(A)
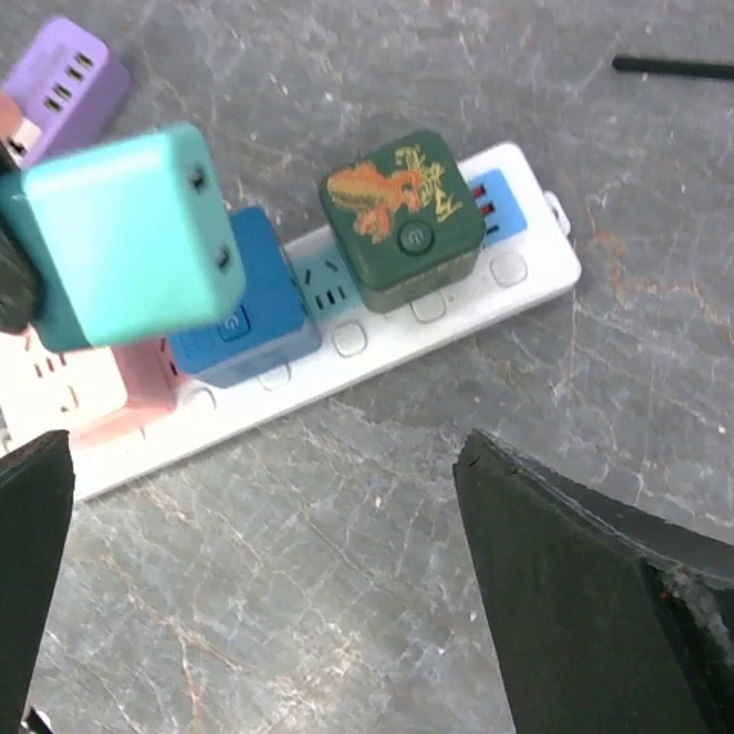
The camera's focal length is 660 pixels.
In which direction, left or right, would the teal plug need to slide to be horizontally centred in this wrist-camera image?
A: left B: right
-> B
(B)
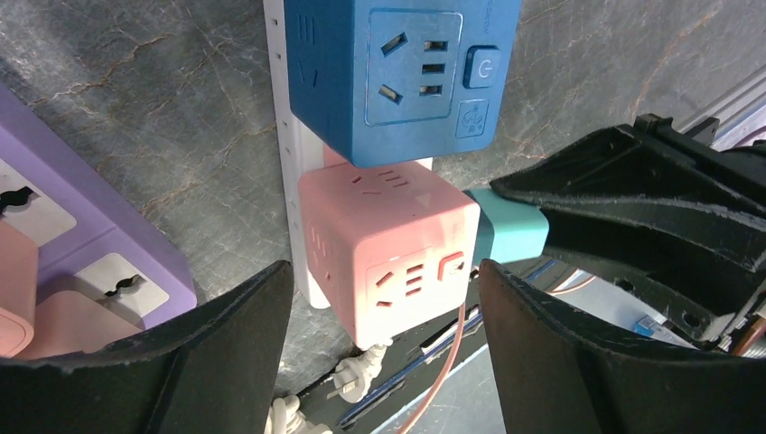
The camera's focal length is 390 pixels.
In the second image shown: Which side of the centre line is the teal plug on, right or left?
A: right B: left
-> A
